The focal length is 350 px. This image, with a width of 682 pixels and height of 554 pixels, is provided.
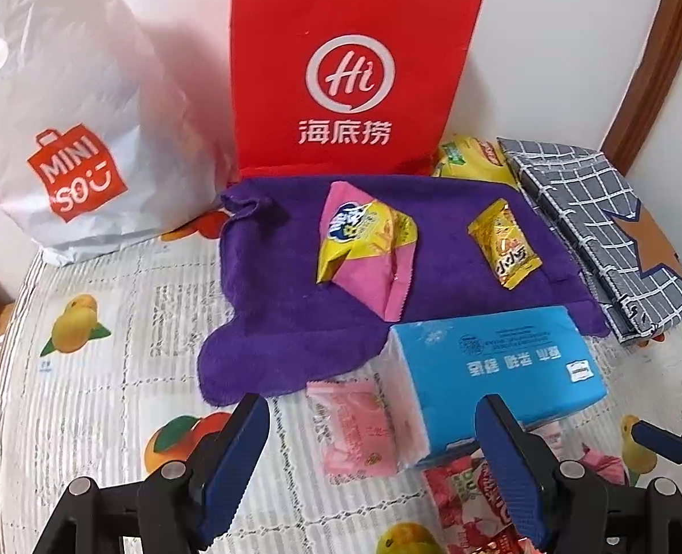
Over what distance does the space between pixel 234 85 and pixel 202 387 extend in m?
0.262

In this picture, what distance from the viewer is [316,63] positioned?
0.284 m

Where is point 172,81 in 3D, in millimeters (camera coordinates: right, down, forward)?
(-175, -203, 290)

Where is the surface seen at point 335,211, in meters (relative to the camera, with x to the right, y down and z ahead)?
(-0.005, -0.056, 0.301)

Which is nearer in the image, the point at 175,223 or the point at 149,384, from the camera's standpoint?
the point at 149,384

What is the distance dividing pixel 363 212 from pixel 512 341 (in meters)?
0.156

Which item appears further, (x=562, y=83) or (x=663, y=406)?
(x=562, y=83)

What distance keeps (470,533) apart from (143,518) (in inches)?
6.75

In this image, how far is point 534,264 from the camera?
34.1cm

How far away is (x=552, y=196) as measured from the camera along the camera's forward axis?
1.195 feet

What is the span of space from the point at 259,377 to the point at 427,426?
117mm

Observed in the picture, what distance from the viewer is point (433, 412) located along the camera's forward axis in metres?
0.182

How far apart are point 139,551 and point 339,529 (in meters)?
0.140

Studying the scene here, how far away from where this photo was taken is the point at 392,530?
17.9cm

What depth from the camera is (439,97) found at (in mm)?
324

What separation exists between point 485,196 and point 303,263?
0.804 feet

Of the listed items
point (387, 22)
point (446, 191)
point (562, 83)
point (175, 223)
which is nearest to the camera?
point (387, 22)

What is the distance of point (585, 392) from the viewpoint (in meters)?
0.193

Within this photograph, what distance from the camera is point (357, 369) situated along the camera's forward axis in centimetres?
25.9

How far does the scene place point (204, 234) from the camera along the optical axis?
35.2cm

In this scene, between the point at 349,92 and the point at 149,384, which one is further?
the point at 349,92

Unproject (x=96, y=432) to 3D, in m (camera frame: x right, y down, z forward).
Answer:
(-0.190, 0.111, 0.201)

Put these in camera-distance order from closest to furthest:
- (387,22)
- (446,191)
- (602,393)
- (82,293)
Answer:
1. (602,393)
2. (387,22)
3. (82,293)
4. (446,191)
